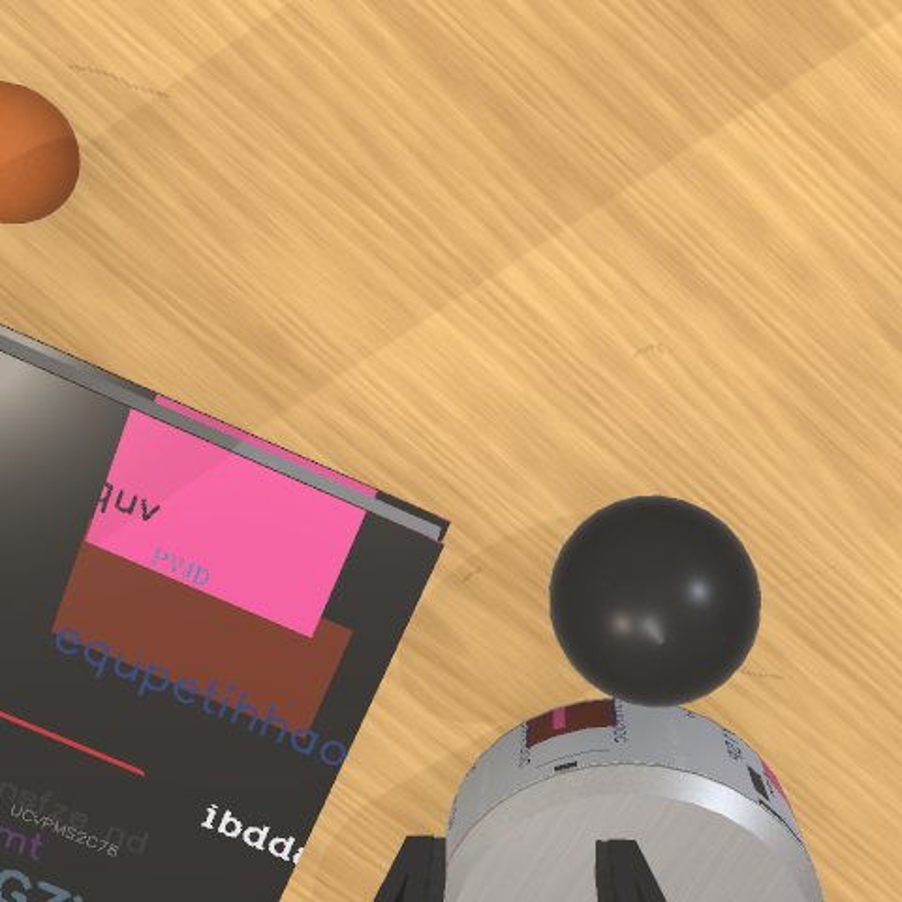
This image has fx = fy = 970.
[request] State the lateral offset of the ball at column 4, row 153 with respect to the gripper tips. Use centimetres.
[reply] left: 9.6 centimeters
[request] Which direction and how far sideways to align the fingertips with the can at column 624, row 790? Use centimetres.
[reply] right: 2.2 centimeters
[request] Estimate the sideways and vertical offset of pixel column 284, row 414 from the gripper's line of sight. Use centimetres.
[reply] left: 5.3 centimeters / up: 1.4 centimeters
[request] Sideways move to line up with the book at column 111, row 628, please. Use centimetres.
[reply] left: 9.1 centimeters
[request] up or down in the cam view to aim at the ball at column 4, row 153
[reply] up
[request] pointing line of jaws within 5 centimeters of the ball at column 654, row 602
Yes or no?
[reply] yes
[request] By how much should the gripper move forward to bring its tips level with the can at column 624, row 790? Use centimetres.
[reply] 9.2 centimeters
